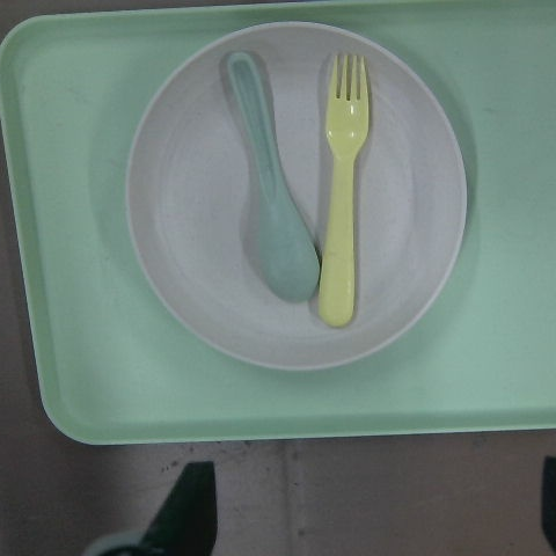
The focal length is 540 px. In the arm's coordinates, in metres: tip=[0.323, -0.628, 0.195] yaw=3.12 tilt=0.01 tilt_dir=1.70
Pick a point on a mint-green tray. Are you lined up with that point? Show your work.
Mint-green tray: pixel (514, 348)
Going straight down, the gripper lands at: (356, 336)
Gap right in the image ≈ 0.103 m
Gap up in the image ≈ -0.012 m
Image right, in the arm's axes = (cos(yaw), sin(yaw)) = (cos(3.12), sin(3.12)) = (-1.000, 0.022)
Image up, in the arm's axes = (-sin(yaw), cos(yaw)) = (-0.022, -1.000)
Move = gap right × image right + gap up × image up = 0.103 × (-1.000, 0.022) + (-0.012) × (-0.022, -1.000) = (-0.103, 0.014) m
Goal = tip + move = (0.323, -0.628) + (-0.103, 0.014) = (0.220, -0.614) m
Distance to move = √((-0.103)² + 0.014²) = 0.104 m
Lined up (within 0.02 m)? 0.104 ≥ 0.02, so no
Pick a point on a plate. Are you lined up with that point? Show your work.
Plate: pixel (192, 197)
Going straight down, the gripper lands at: (356, 336)
Gap right in the image ≈ -0.099 m
Gap up in the image ≈ 0.092 m
Image right, in the arm's axes = (cos(yaw), sin(yaw)) = (cos(3.12), sin(3.12)) = (-1.000, 0.022)
Image up, in the arm's axes = (-sin(yaw), cos(yaw)) = (-0.022, -1.000)
Move = gap right × image right + gap up × image up = -0.099 × (-1.000, 0.022) + 0.092 × (-0.022, -1.000) = (0.097, -0.094) m
Goal = tip + move = (0.323, -0.628) + (0.097, -0.094) = (0.420, -0.722) m
Distance to move = √(0.097² + (-0.094)²) = 0.135 m
Lined up (within 0.02 m)? 0.135 ≥ 0.02, so no
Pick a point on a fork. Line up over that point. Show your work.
Fork: pixel (348, 109)
Going straight down, the gripper lands at: (356, 336)
Gap right in the image ≈ -0.002 m
Gap up in the image ≈ 0.139 m
Image right, in the arm's axes = (cos(yaw), sin(yaw)) = (cos(3.12), sin(3.12)) = (-1.000, 0.022)
Image up, in the arm's axes = (-sin(yaw), cos(yaw)) = (-0.022, -1.000)
Move = gap right × image right + gap up × image up = -0.002 × (-1.000, 0.022) + 0.139 × (-0.022, -1.000) = (-0.001, -0.139) m
Goal = tip + move = (0.323, -0.628) + (-0.001, -0.139) = (0.322, -0.767) m
Distance to move = √((-0.001)² + (-0.139)²) = 0.139 m
Lined up to begin with (within 0.02 m)? 0.139 ≥ 0.02, so no
